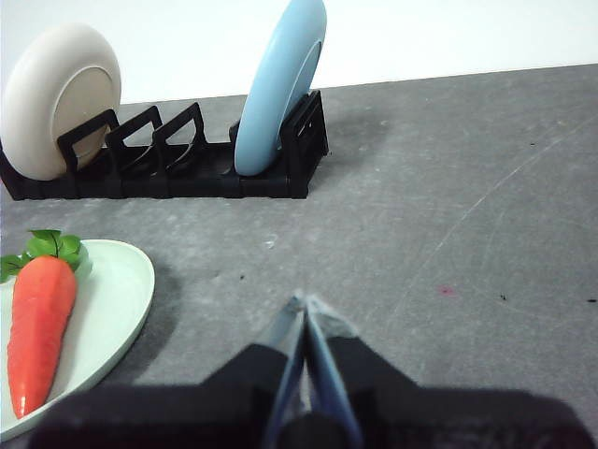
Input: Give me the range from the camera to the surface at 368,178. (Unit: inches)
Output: 17.9
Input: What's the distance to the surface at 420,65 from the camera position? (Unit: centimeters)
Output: 70.7
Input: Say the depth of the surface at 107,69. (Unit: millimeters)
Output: 521
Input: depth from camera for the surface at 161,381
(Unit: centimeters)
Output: 27.3
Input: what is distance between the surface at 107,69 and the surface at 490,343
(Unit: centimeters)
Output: 51.4
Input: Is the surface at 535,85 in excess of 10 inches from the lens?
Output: Yes.
